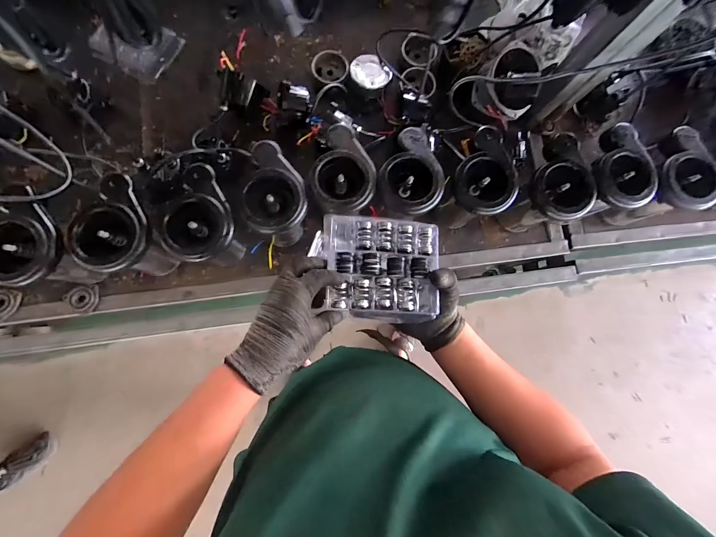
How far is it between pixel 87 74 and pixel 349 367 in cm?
90.0

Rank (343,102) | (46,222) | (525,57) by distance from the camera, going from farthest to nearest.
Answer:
(343,102) → (525,57) → (46,222)

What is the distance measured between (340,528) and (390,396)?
15.1 centimetres

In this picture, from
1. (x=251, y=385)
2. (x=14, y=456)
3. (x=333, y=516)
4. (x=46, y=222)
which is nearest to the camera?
(x=333, y=516)

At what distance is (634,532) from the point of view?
22.0 cm

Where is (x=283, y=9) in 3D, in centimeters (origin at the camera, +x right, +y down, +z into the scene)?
(-5.5, -19.3, 23.4)

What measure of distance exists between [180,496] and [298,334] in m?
0.182

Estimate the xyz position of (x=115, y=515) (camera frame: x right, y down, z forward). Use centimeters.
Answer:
(-22.2, 22.6, 28.8)

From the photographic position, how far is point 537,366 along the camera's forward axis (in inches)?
60.26

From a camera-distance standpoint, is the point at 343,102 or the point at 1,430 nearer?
the point at 343,102

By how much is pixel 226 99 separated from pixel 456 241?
621 millimetres

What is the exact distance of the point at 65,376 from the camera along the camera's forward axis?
52.58 inches

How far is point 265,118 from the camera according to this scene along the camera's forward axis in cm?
76.2

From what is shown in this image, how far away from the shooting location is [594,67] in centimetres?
61.7

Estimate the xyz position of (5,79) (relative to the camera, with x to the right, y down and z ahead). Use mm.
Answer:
(-805, -432, 718)

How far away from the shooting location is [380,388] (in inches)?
14.86

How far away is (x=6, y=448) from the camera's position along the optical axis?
3.923 feet

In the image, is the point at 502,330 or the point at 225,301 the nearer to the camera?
the point at 225,301

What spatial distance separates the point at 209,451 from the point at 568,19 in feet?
2.368

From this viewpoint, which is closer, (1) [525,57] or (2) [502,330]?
(1) [525,57]

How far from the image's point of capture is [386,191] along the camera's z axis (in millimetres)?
623

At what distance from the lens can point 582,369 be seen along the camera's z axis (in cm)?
149.3

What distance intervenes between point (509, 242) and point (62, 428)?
73.61 inches
